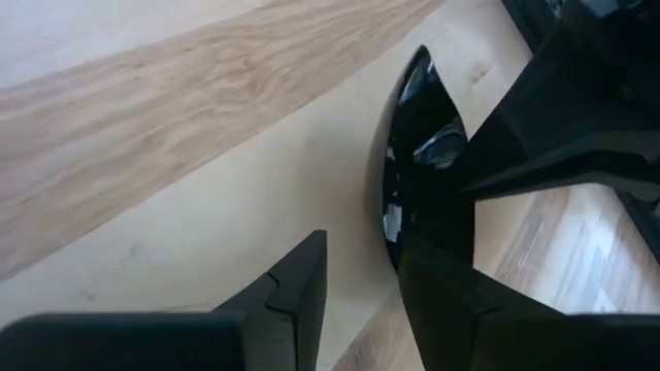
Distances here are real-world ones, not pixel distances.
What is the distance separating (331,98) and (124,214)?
9.7 centimetres

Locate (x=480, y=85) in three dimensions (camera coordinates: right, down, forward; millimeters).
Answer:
(102, -69, 228)

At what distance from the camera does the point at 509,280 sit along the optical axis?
0.625ft

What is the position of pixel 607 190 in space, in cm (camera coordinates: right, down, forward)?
(24.5, 0.3, 29.3)

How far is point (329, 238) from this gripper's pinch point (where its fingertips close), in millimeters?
30

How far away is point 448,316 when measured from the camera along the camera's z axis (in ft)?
0.229

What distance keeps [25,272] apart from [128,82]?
64mm

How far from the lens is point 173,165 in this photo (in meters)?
0.113

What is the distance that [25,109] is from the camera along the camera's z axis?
9.6 centimetres

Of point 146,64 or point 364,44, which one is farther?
point 364,44

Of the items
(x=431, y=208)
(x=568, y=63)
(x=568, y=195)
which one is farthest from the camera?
(x=568, y=195)

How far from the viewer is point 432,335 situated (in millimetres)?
78

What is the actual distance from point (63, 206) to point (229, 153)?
0.171 ft

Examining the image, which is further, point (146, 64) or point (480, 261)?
point (480, 261)

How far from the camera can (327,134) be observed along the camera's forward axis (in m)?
0.150

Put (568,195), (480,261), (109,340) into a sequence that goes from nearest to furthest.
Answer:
(109,340) → (480,261) → (568,195)

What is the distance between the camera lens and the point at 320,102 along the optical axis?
0.501ft

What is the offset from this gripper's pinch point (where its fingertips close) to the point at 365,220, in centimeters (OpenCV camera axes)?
(0.5, -0.4, 4.0)

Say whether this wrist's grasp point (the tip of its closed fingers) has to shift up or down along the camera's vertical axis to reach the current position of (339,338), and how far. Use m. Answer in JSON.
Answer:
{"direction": "down", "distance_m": 0.040}

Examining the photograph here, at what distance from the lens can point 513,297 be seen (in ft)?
0.210

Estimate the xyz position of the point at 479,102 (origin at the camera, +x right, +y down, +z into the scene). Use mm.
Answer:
(99, -56, 221)

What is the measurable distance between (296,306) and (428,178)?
11.8 cm

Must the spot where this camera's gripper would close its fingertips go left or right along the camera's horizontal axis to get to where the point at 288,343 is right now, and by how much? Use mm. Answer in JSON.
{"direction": "left", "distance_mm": 17}

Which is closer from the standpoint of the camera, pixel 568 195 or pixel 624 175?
pixel 624 175

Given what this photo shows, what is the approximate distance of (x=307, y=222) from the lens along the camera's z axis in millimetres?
134
